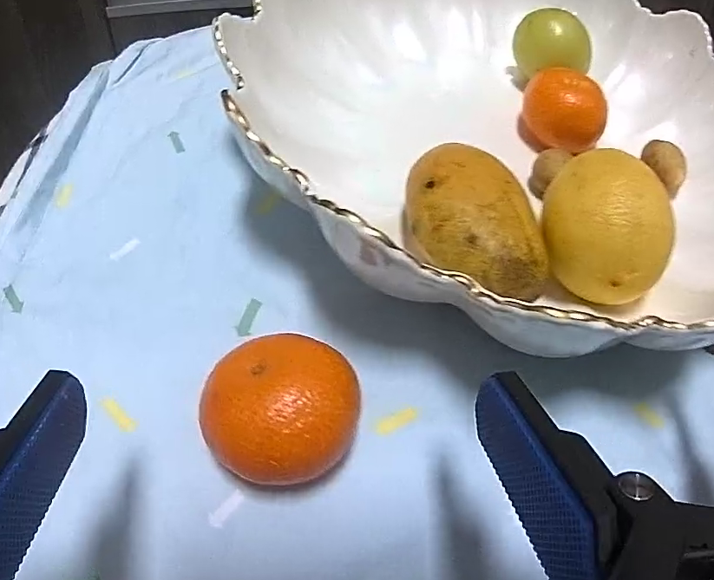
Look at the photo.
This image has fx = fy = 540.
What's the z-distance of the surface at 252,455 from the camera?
13.6cm

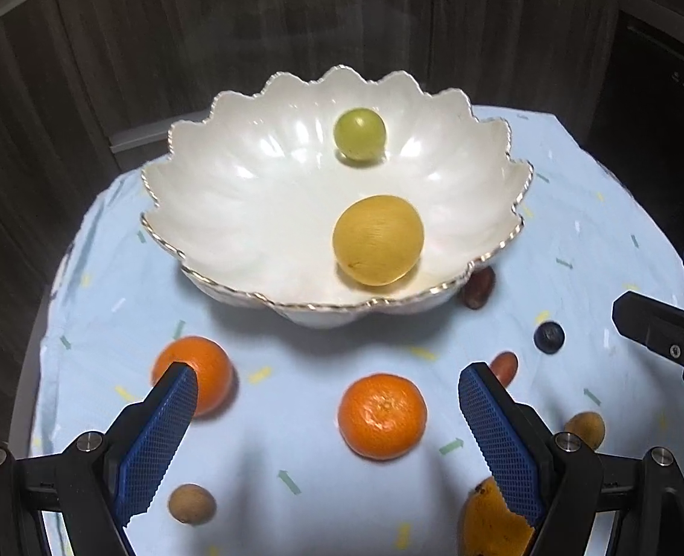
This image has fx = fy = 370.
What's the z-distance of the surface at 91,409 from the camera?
19.1cm

